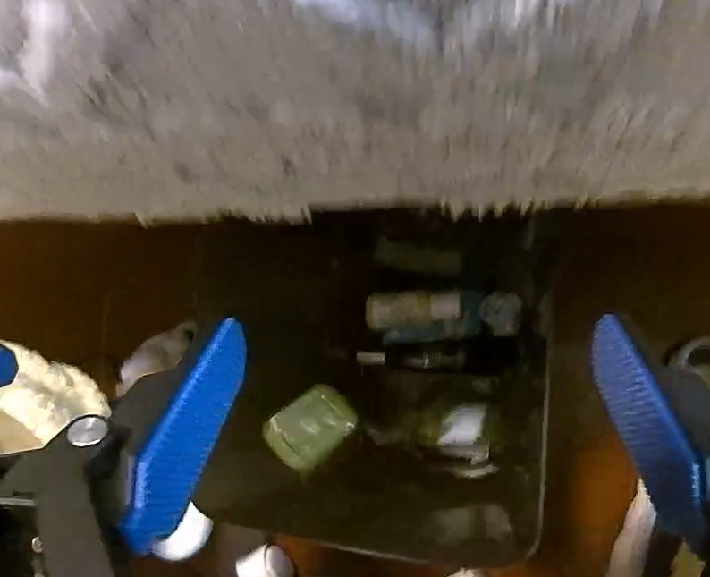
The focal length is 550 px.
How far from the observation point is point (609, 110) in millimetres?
89

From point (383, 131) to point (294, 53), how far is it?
0.030 metres

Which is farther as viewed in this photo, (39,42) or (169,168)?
(169,168)

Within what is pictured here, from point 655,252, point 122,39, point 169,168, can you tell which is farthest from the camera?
point 655,252

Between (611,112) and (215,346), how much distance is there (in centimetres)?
8.8

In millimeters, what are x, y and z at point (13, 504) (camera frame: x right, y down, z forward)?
(-57, 39, 75)

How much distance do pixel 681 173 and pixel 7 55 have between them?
155 mm

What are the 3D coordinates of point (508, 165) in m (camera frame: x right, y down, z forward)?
(0.035, -0.028, 0.121)

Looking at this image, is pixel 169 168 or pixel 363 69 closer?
pixel 363 69

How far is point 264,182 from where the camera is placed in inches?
5.72

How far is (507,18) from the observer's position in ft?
0.226

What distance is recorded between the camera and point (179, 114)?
0.111m

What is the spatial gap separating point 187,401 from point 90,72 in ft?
0.217

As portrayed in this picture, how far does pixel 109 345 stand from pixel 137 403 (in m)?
0.529

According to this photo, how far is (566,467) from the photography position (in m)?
0.398

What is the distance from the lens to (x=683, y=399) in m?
0.078

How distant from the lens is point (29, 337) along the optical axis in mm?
614

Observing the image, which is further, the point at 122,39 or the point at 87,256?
the point at 87,256

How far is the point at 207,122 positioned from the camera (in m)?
0.114

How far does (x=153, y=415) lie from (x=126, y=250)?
1.734 feet

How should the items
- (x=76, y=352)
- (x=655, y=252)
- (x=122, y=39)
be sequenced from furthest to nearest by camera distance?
(x=76, y=352)
(x=655, y=252)
(x=122, y=39)

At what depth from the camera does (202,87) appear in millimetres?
99

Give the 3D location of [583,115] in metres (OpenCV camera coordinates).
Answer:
(0.043, -0.031, 0.093)
